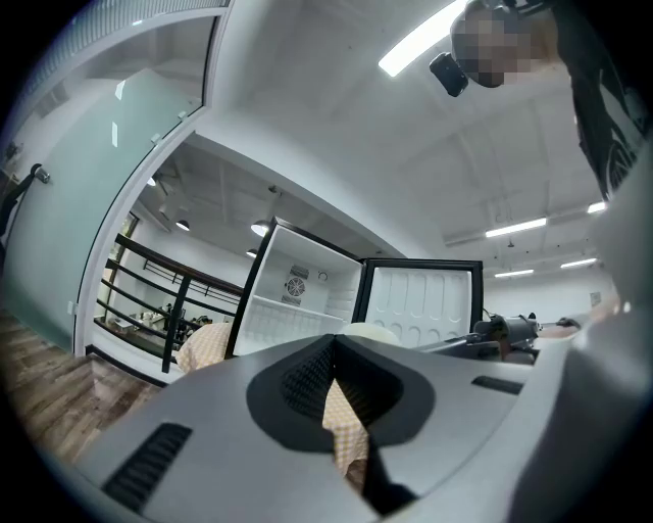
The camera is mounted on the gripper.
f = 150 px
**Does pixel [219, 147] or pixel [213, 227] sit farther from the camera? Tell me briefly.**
Pixel [213, 227], by depth.

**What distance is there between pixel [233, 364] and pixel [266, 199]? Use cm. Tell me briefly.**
Just about 354 cm.

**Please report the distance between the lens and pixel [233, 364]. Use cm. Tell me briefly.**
The depth is 6 cm.

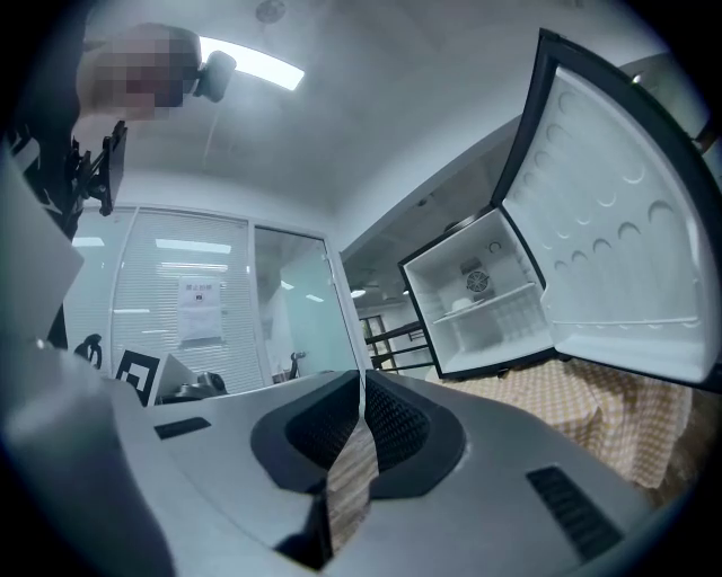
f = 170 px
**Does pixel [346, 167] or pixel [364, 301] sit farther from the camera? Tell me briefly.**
Pixel [364, 301], by depth.

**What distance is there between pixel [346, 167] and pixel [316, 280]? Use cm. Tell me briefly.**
Just about 177 cm.

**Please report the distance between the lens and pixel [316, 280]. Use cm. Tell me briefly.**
The depth is 186 cm.

